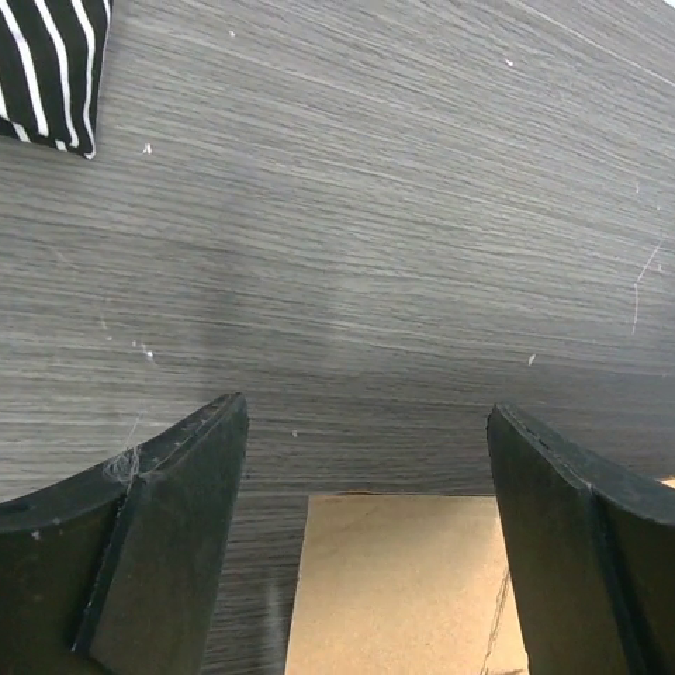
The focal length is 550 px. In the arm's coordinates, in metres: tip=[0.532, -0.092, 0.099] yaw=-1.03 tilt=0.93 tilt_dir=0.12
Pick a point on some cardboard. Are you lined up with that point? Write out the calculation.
Cardboard: pixel (405, 594)
Going straight down, the gripper lands at: (267, 370)
Offset right in the image ≈ 0.021 m
Offset up in the image ≈ -0.064 m
Image right, in the arm's axes = (cos(yaw), sin(yaw)) = (cos(-1.03), sin(-1.03)) = (0.515, -0.857)
Image up, in the arm's axes = (-sin(yaw), cos(yaw)) = (0.857, 0.515)
Move = offset right * image right + offset up * image up = 0.021 * (0.515, -0.857) + (-0.064) * (0.857, 0.515) = (-0.044, -0.051) m
New position = tip + move = (0.532, -0.092) + (-0.044, -0.051) = (0.488, -0.143) m
Distance to move = sqrt((-0.044)^2 + (-0.051)^2) = 0.067 m
Lined up (within 0.02 m)? 0.067 >= 0.02, so no
